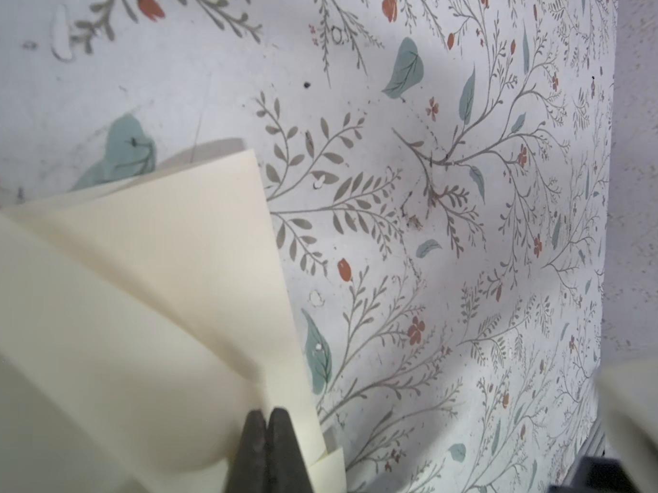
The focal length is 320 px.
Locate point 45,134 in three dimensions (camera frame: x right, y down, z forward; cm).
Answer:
(-6.1, -2.3, 5.9)

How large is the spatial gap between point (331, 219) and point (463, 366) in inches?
5.62

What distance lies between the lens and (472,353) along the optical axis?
222 millimetres

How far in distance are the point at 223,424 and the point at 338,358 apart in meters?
0.053

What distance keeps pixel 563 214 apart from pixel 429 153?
24.1 centimetres

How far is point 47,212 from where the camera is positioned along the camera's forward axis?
59mm

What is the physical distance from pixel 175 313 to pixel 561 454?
466 millimetres

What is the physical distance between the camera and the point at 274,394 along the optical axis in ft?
0.351

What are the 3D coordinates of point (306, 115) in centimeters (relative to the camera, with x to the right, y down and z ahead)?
(-0.9, -4.3, 11.2)

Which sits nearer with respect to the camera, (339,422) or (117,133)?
(117,133)

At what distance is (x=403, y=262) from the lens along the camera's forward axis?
161 mm

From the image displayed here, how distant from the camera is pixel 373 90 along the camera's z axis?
138 mm

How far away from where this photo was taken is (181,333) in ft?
0.269

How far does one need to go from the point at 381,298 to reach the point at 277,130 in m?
0.083

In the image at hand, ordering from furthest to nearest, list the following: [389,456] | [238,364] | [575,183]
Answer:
[575,183]
[389,456]
[238,364]

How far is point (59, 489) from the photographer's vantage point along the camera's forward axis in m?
0.063

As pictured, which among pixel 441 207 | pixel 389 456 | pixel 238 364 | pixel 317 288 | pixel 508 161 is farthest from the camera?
pixel 508 161

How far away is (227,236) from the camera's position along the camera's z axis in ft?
0.298

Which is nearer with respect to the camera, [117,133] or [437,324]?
[117,133]

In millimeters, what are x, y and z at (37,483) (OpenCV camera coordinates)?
(-64, 49, 60)

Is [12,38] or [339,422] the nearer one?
[12,38]

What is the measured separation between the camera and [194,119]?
0.272 feet

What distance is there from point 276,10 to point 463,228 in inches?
5.92
